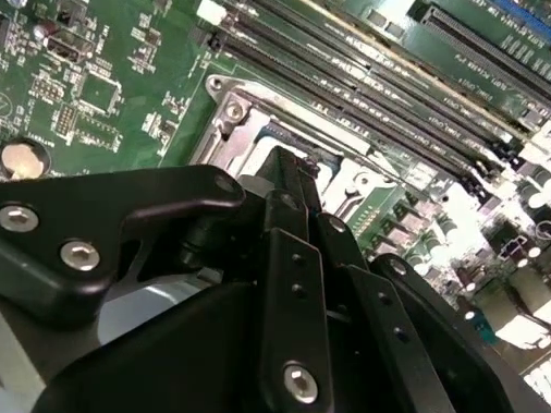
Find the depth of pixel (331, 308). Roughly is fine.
About 101 millimetres.

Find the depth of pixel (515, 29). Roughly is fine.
About 178 millimetres.

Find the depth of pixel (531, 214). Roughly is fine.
About 225 millimetres.

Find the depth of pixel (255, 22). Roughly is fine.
About 171 millimetres.

